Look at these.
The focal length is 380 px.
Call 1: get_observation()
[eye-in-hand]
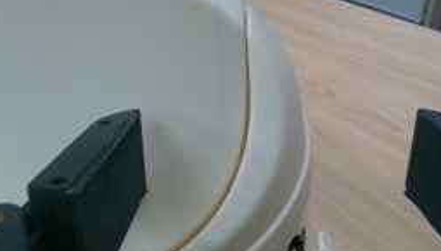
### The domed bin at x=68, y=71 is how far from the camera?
124 millimetres

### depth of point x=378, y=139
310 millimetres

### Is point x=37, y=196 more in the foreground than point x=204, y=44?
yes

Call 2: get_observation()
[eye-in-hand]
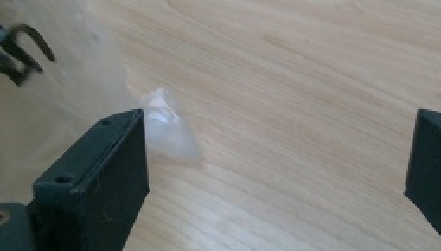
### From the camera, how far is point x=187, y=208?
190 millimetres

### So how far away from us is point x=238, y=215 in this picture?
184 millimetres

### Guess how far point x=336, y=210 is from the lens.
178 millimetres

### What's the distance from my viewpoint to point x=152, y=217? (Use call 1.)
105 millimetres

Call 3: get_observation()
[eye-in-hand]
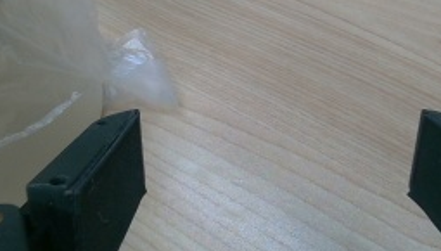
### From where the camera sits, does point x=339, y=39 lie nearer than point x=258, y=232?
no

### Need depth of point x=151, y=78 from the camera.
187 millimetres

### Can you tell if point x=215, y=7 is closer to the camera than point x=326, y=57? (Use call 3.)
no

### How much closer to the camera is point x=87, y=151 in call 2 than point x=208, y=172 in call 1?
41 millimetres

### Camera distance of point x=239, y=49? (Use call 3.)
202 millimetres

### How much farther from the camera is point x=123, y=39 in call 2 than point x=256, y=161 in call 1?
161 millimetres

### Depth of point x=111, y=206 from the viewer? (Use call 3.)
80 millimetres

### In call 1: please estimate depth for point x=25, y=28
123 millimetres

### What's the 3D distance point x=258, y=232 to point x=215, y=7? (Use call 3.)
134 millimetres

